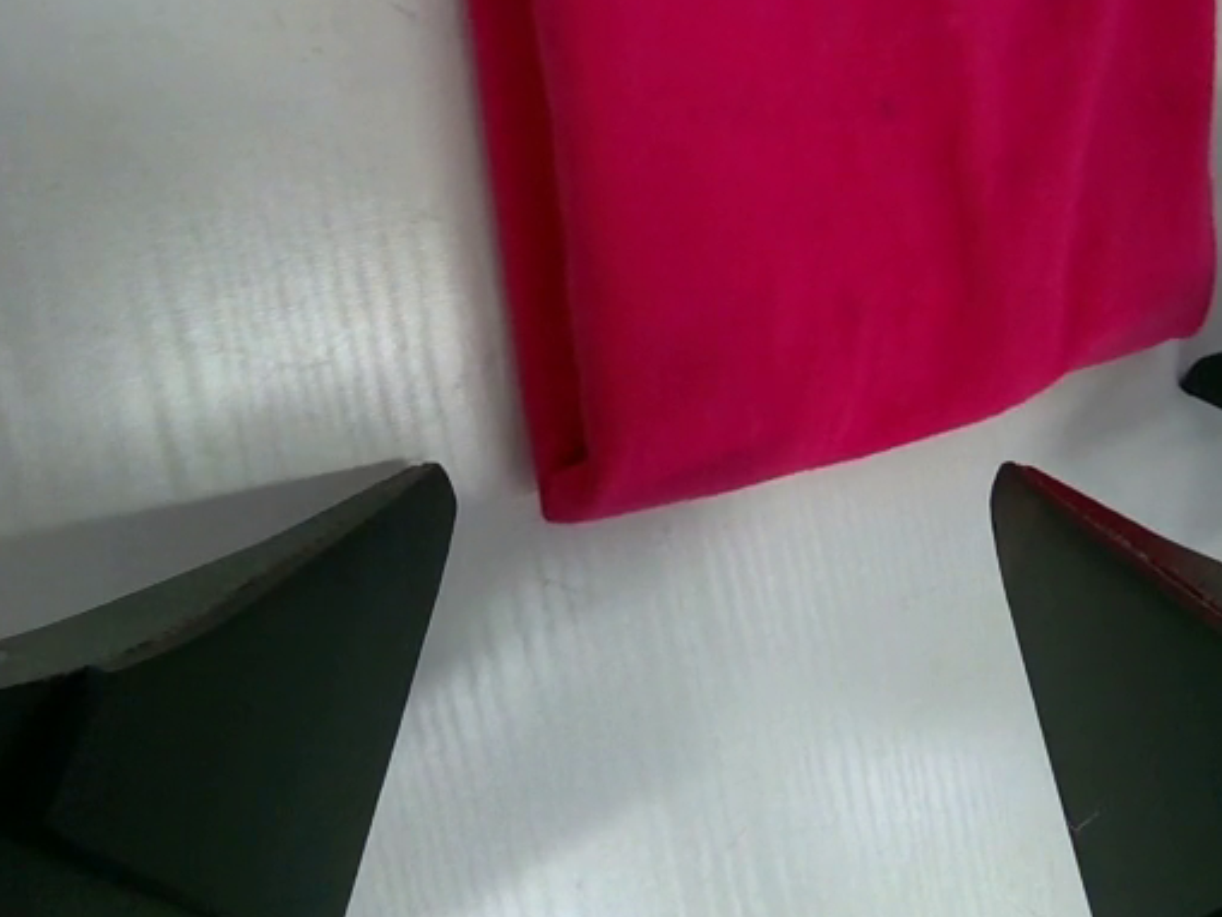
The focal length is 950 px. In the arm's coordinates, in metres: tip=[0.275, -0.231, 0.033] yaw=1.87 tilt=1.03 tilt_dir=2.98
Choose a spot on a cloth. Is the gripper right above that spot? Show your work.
Cloth: pixel (848, 63)
Spot straight below the gripper: (674, 481)
Offset right in the picture ≈ 0.043 m
Offset up in the picture ≈ 0.079 m
Picture right, in the arm's axes = (cos(yaw), sin(yaw)) = (cos(1.87), sin(1.87)) = (-0.295, 0.956)
Picture up, in the arm's axes = (-sin(yaw), cos(yaw)) = (-0.956, -0.295)
Move = offset right × picture right + offset up × picture up = 0.043 × (-0.295, 0.956) + 0.079 × (-0.956, -0.295) = (-0.088, 0.018) m
Goal = tip + move = (0.275, -0.231) + (-0.088, 0.018) = (0.187, -0.213) m
Distance to move = √((-0.088)² + 0.018²) = 0.090 m
Lined up (within 0.02 m)? 0.090 ≥ 0.02, so no
